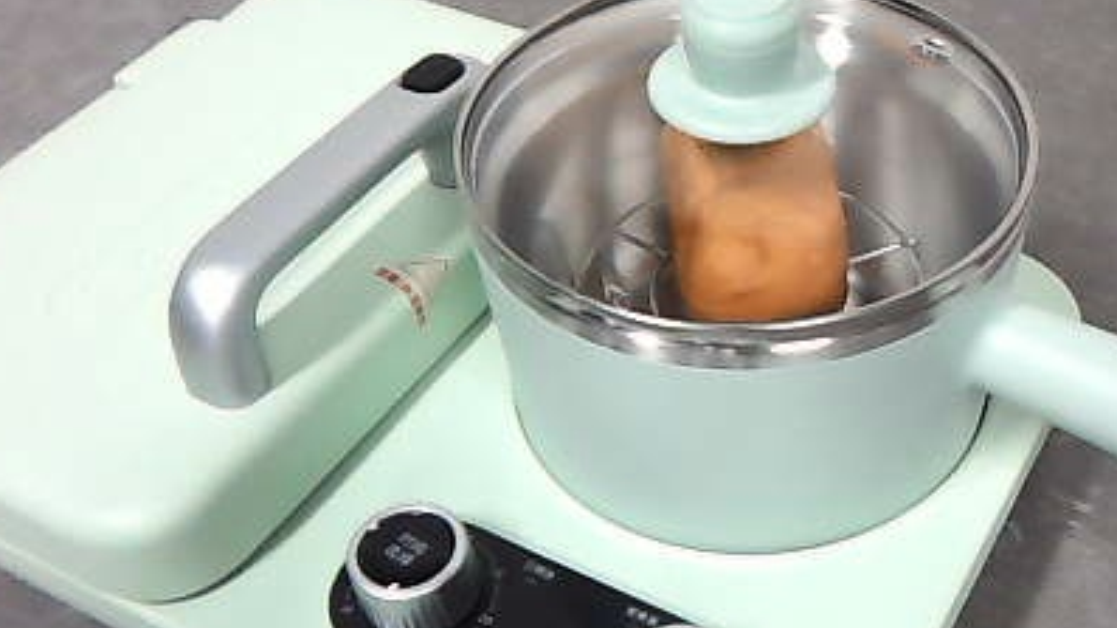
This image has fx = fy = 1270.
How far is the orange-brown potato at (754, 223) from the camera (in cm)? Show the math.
Actual size: about 4.9 cm
Edges: (671, 223), (845, 223)
Size in the image = 845 - 671 = 174 px
Distance = focal length * actual size / size in the image = 1270 * 4.9 / 174 = 35.8 cm
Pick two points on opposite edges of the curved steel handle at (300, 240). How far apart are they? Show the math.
Actual size: about 13.1 cm
Edges: (182, 372), (465, 59)
Size in the image = sqrt((465 - 182)^2 + (372 - 59)^2) = 422 px
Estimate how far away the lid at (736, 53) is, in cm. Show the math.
Actual size: about 4.0 cm
Edges: (665, 53), (817, 53)
Size in the image = 817 - 665 = 152 px
Distance = focal length * actual size / size in the image = 1270 * 4.0 / 152 = 33.4 cm
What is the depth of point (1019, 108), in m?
0.345
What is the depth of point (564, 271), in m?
0.392
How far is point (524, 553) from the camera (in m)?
0.364
